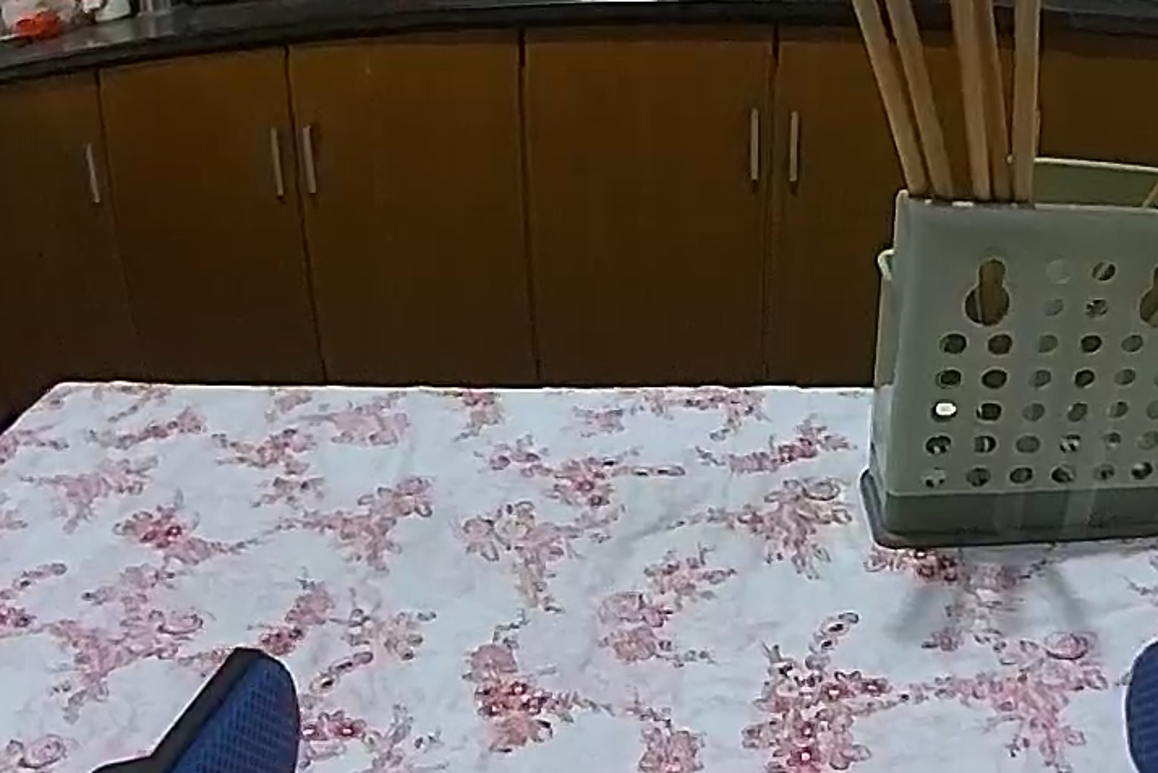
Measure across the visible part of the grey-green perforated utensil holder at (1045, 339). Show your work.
True size ≈ 15.8 cm
Opposite edges: (1037, 542), (1067, 162)
Size in pixels = √((1067 − 1037)² + (542 − 162)²) = 381 px
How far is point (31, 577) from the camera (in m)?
0.348
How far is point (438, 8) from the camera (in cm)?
142.9
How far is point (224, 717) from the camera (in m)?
0.091
